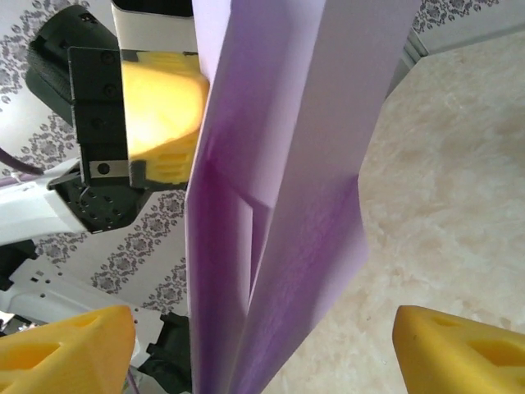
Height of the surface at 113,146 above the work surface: 32.6 cm
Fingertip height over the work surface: 25.6 cm
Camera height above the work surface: 30.9 cm
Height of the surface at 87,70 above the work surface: 35.6 cm
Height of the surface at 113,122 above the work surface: 33.3 cm
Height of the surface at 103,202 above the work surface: 31.4 cm
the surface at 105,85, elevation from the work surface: 34.6 cm
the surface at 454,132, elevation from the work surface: 0.0 cm
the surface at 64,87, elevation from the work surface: 38.1 cm
